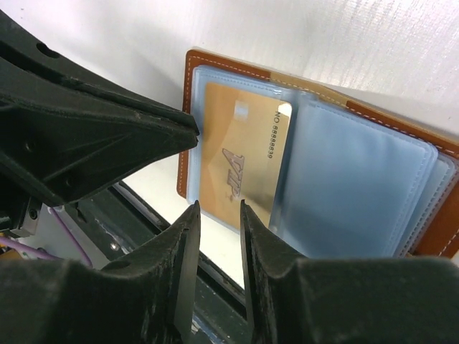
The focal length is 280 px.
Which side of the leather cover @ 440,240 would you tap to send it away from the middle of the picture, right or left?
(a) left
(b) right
a
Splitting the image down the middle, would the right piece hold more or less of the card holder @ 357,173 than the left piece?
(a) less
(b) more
b
